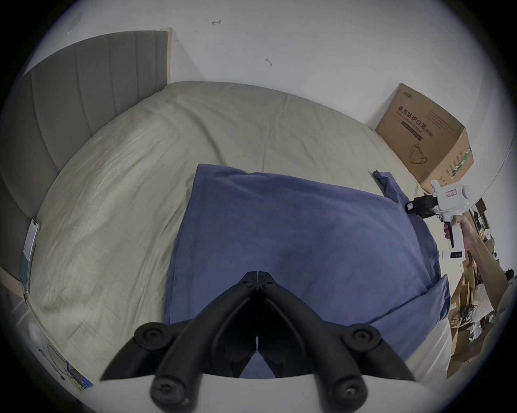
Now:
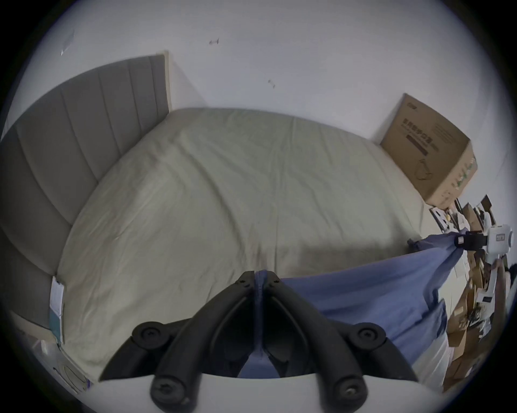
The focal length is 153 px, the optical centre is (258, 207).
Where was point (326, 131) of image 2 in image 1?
[319, 108]
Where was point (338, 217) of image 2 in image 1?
[329, 164]
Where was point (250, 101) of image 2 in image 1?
[246, 77]
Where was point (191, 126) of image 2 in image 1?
[187, 91]
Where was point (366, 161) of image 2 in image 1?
[358, 135]
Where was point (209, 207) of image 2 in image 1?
[196, 141]
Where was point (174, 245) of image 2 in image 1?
[154, 169]
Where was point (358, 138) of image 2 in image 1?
[352, 119]
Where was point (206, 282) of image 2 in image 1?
[180, 201]
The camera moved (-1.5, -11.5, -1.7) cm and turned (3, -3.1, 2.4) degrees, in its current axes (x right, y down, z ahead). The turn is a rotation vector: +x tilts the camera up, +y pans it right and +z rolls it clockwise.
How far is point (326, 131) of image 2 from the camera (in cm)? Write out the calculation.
In image 1: (319, 108)
Lens distortion: too large to triangulate
Estimated depth: about 71.5 cm
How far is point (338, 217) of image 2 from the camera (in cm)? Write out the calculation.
In image 1: (329, 164)
Lens distortion: too large to triangulate
Estimated depth: about 34.2 cm
